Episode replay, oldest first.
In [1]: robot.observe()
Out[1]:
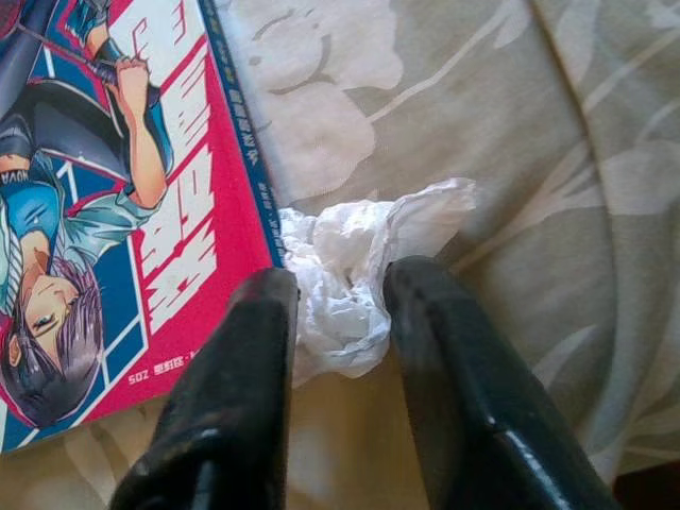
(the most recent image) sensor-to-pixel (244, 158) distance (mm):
134
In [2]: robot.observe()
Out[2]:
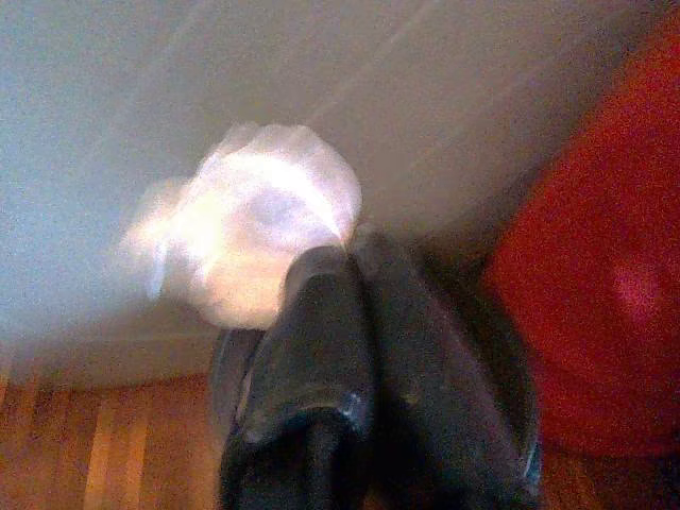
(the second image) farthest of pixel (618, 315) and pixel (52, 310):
pixel (52, 310)
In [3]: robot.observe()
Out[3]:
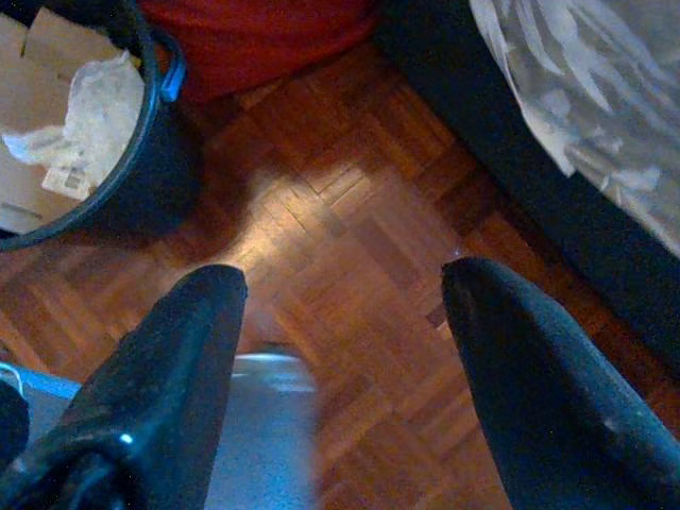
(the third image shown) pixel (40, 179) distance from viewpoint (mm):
512
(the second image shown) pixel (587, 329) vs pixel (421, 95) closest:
pixel (421, 95)
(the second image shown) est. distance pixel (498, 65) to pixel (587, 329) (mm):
248
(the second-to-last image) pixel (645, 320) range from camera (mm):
356
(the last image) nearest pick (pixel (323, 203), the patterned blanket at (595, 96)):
patterned blanket at (595, 96)
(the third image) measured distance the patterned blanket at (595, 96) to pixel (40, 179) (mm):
613
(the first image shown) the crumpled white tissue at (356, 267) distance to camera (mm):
130
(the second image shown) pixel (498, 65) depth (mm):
314
